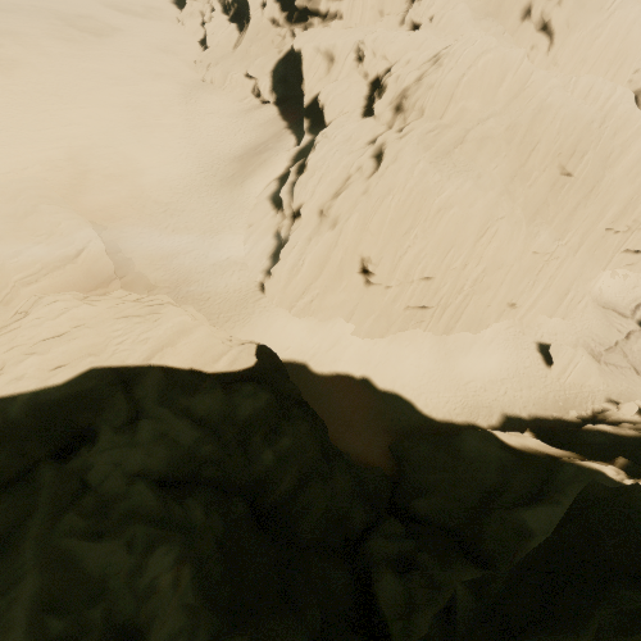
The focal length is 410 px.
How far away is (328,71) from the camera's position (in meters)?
40.6

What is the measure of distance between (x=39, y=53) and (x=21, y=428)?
46731mm

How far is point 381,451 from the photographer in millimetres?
25263

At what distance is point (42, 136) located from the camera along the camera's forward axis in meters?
35.0

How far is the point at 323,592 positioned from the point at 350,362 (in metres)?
16.8

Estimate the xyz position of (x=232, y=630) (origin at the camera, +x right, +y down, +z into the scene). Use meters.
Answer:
(-2.18, 7.76, 9.75)

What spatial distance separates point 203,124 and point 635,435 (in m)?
46.5

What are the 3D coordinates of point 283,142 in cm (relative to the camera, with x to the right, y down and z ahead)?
(-343, -1687, 4092)

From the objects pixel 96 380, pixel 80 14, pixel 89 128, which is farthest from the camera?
pixel 80 14

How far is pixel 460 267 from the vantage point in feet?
96.4

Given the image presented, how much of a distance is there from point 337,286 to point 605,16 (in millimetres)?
36327

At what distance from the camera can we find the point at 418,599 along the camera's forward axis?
46.1 feet

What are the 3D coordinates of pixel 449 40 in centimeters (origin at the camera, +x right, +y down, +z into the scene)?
(1124, -2407, 3720)

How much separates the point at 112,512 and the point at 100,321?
23.3 ft

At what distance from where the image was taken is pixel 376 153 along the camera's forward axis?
3073cm

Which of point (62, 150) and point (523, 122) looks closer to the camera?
point (523, 122)

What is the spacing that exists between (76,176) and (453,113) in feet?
96.3

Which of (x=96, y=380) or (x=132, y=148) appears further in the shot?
(x=132, y=148)

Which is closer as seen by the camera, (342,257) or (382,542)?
(382,542)

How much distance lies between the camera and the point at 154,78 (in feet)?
158

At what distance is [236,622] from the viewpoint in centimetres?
1000

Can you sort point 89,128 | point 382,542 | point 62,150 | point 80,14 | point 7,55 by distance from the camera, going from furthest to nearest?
point 80,14, point 7,55, point 89,128, point 62,150, point 382,542

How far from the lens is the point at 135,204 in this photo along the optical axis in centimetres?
3473
